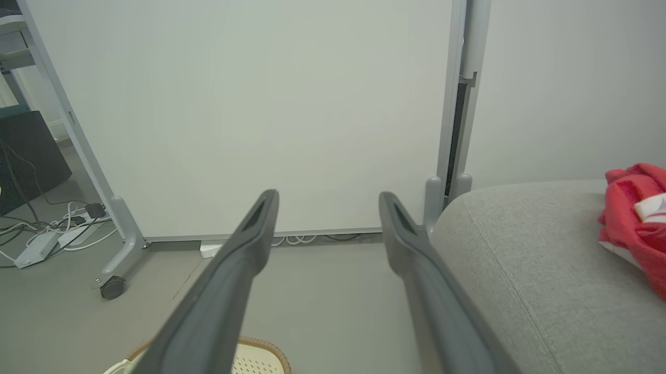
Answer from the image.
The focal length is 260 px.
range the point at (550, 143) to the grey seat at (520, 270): 545 millimeters
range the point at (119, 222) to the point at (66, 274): 299 millimeters
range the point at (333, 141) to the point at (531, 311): 514 millimeters
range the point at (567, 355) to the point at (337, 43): 596 millimeters
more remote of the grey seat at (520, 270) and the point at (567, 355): the grey seat at (520, 270)
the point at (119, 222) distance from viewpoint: 786 millimeters
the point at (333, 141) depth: 652 millimeters
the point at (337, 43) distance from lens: 548 millimeters
